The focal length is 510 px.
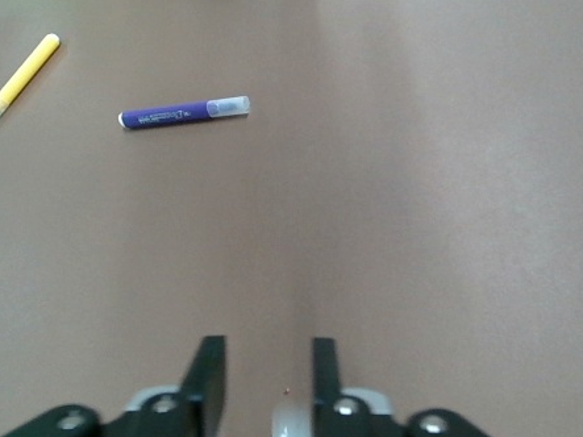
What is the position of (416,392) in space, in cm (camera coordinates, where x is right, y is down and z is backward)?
(7.3, 10.1, -30.0)

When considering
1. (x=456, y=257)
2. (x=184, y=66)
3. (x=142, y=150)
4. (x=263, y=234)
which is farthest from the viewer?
(x=184, y=66)

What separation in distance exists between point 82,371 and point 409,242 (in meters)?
0.256

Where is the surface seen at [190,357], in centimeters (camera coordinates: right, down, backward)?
(-7.0, 9.5, -35.9)

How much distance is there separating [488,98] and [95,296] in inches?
13.31

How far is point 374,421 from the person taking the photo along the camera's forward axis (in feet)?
0.385

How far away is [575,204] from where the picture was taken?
312 millimetres

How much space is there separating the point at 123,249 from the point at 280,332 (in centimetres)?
15.9

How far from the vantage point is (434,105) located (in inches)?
14.84

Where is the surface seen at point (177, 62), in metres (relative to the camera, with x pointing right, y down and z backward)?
(-0.114, -0.156, -0.501)

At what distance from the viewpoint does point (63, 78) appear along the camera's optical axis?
555mm

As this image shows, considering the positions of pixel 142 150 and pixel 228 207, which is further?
pixel 142 150

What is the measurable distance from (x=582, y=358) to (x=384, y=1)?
0.325 meters

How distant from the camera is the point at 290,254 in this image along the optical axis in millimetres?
366

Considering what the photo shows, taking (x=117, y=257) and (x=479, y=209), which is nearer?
(x=479, y=209)

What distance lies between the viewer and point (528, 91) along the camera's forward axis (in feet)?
1.165

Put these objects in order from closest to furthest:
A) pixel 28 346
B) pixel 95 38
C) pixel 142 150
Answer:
pixel 28 346
pixel 142 150
pixel 95 38

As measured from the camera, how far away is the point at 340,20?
17.67 inches

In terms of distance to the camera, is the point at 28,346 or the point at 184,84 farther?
the point at 184,84

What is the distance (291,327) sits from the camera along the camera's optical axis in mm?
343

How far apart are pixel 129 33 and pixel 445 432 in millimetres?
548

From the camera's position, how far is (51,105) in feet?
1.773

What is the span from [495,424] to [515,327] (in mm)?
55
